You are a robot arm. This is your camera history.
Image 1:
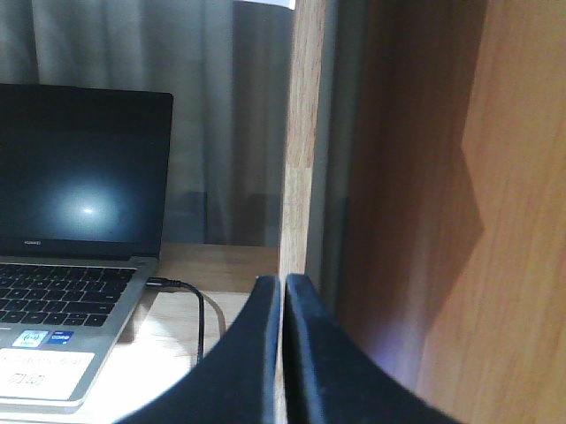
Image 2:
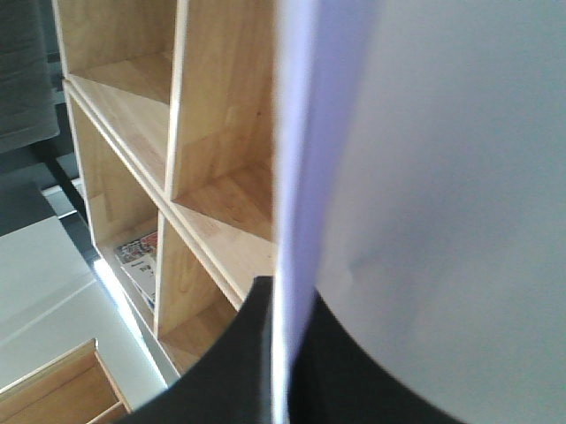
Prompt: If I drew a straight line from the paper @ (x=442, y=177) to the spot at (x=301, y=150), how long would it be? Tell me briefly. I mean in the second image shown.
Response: Somewhere around 185 mm.

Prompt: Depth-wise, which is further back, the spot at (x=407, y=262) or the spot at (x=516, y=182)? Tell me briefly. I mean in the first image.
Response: The spot at (x=407, y=262), by depth.

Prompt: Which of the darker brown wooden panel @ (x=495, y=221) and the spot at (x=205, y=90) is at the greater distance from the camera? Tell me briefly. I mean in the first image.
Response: the spot at (x=205, y=90)

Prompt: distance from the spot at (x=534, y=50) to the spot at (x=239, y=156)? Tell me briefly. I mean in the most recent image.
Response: It's about 560 mm.

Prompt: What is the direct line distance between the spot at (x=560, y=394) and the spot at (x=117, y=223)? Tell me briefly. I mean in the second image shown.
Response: Approximately 1213 mm.

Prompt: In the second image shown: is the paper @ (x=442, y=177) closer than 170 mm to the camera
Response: No

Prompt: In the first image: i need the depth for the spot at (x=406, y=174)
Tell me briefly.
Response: Roughly 478 mm from the viewpoint.

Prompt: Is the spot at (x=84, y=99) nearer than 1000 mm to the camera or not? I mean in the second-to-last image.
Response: Yes

